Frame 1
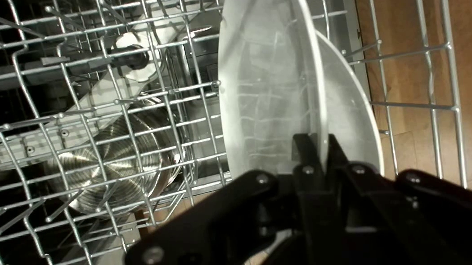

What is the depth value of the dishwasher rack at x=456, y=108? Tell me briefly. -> Maybe 263 millimeters.
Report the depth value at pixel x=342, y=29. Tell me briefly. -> 763 millimeters or so.
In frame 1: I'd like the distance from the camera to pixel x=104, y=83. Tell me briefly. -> Roughly 399 millimeters.
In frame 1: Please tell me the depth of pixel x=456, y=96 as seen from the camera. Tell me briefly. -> Depth: 261 millimeters.
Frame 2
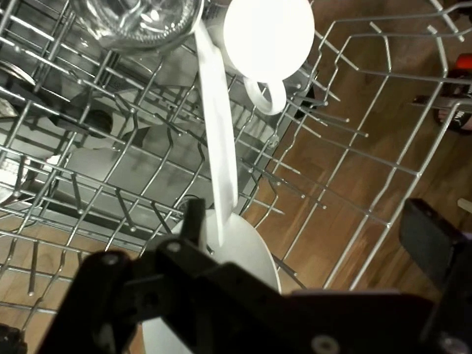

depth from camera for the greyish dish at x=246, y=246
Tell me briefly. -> I'd say 341 millimeters.
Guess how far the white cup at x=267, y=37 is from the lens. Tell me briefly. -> Maybe 294 millimeters.
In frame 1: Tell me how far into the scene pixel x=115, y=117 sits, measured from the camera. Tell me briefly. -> Its depth is about 409 millimeters.
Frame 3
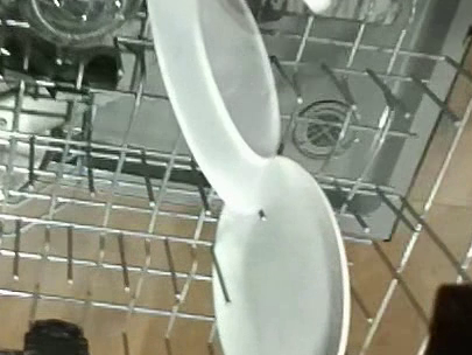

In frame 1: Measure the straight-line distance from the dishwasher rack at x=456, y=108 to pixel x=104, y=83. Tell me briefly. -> They're about 367 millimeters apart.
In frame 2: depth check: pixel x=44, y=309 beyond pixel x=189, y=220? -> yes
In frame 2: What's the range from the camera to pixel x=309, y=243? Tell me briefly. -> The depth is 1373 millimeters.
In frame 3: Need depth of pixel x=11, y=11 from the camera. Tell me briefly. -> Its depth is about 642 millimeters.
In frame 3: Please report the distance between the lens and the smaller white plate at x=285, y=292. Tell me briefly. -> 657 millimeters from the camera.
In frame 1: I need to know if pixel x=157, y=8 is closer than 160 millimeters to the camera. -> no
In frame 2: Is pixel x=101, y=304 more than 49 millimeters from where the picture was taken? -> yes
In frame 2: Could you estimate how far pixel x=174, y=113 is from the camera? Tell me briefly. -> 393 millimeters or so.
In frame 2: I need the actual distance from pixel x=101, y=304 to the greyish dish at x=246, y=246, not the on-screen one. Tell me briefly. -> About 257 millimeters.
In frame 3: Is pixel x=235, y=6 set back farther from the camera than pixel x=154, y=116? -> no
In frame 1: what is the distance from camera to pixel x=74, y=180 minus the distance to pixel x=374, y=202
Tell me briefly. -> Around 453 millimeters deeper.
